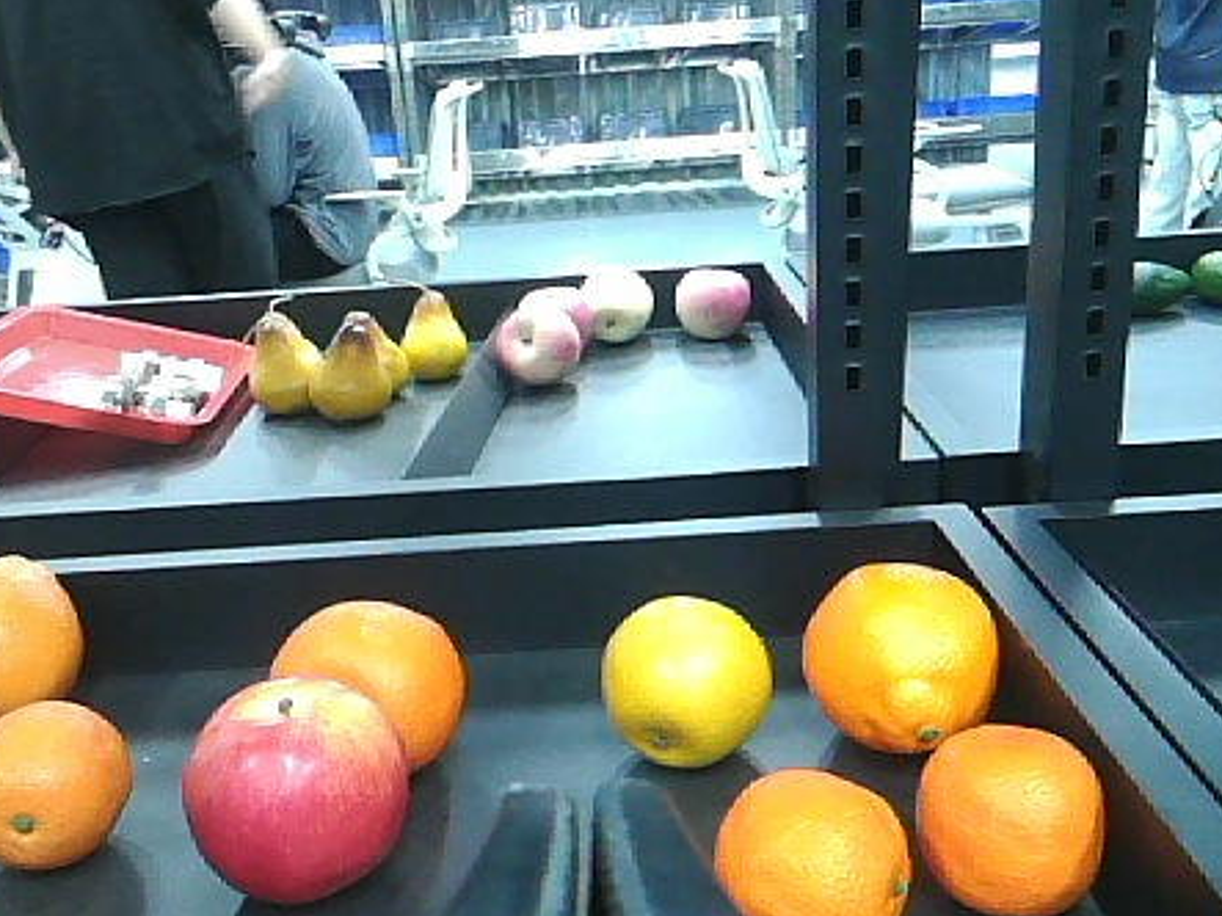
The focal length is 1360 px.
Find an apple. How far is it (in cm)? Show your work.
Position in the image: (293, 782)
Opposite edges: (295, 677), (295, 903)
Apparent size = 903 − 677 = 226 px
Real size ≈ 9.7 cm
Depth = focal length × real size ÷ apparent size = 1360 × 9.7 ÷ 226 = 58.4 cm
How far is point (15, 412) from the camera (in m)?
1.234
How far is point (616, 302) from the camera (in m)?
1.484
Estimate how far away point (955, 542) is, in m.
0.765
